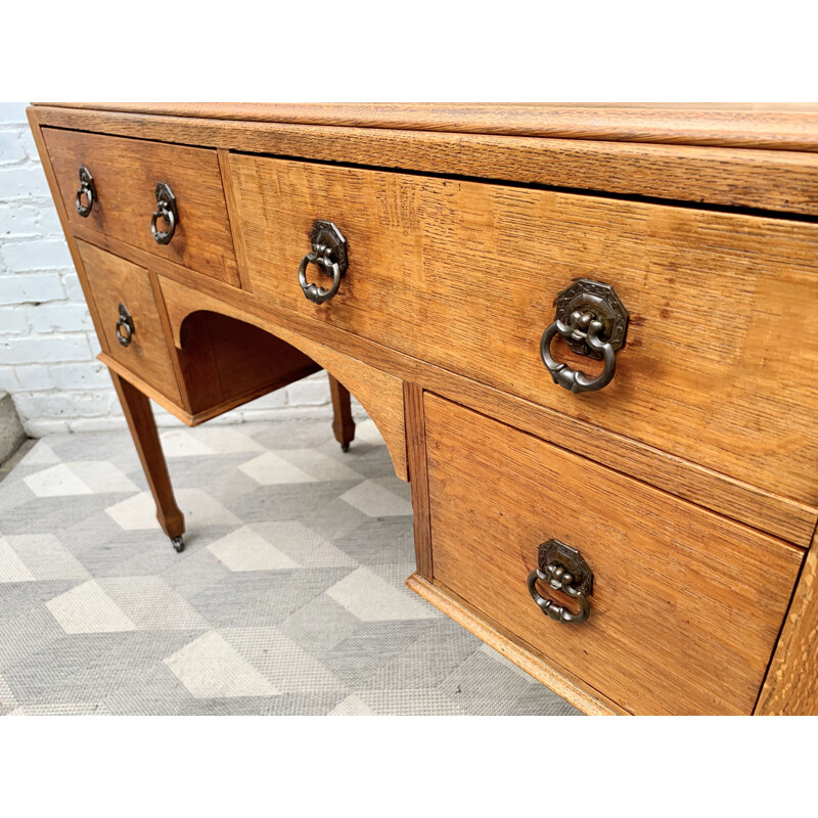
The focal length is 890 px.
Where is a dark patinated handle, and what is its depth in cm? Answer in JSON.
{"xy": [586, 332], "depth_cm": 55.6}
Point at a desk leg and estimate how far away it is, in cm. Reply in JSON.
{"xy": [151, 458], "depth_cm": 144.5}
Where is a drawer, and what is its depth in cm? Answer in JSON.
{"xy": [636, 559], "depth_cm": 60.9}
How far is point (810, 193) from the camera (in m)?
0.461
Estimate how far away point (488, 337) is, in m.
0.629
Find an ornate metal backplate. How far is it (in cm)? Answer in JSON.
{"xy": [598, 309], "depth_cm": 54.8}
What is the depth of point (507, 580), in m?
0.716
